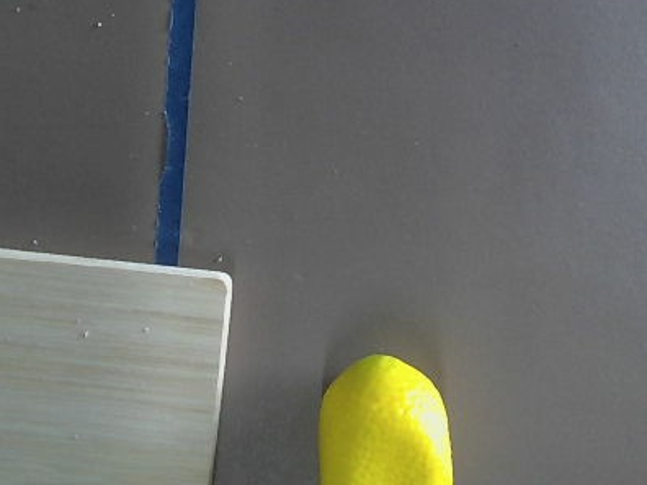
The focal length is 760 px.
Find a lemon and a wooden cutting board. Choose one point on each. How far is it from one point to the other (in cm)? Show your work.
Lemon: pixel (386, 469), depth ~ 28.5 cm
Wooden cutting board: pixel (10, 413), depth ~ 31.3 cm
Gap in the image plane ~ 15.4 cm
Depth gap = 31.3 - 28.5 = 2.8 cm
Distance = sqrt(gap in the image plane**2 + depth gap**2) = sqrt(15.4**2 + 2.8**2) = 15.7 cm
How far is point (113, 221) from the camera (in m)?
0.32
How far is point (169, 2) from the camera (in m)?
0.32
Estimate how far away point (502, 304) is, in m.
0.33
